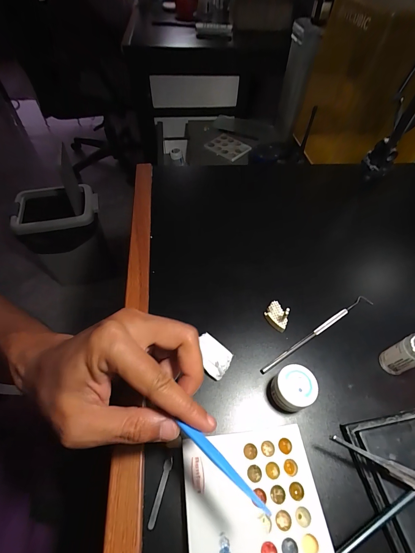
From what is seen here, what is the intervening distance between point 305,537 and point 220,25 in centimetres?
111.1

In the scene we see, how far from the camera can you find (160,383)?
6.67 inches

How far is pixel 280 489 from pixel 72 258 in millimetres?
1289

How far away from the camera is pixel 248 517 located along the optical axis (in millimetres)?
182

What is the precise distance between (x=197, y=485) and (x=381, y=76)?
68.1 centimetres

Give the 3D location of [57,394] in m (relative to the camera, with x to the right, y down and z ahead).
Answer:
(-0.095, 0.075, 0.170)

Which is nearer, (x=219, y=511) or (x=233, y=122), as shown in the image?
(x=219, y=511)

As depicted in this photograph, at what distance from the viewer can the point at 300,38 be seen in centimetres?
70.1

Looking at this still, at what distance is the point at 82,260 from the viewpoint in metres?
1.26

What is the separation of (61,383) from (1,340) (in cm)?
11.8

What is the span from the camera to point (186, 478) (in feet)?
0.63

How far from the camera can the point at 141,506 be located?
19.0 cm

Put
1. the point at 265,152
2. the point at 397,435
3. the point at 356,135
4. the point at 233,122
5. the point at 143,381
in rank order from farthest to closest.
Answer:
the point at 233,122, the point at 265,152, the point at 356,135, the point at 397,435, the point at 143,381

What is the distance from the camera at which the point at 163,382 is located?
6.73 inches

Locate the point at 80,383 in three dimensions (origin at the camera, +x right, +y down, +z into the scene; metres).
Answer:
(-0.081, 0.068, 0.171)

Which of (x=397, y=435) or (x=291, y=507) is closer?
(x=291, y=507)

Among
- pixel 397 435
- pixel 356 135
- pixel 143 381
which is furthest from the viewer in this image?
pixel 356 135

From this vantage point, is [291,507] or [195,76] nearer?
[291,507]

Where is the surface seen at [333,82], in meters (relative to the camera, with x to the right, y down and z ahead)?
(0.320, -0.492, 0.683)

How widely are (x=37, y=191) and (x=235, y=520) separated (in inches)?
45.37

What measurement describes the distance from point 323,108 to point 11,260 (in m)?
1.40

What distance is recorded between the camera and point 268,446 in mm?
207

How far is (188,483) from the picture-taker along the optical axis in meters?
0.19
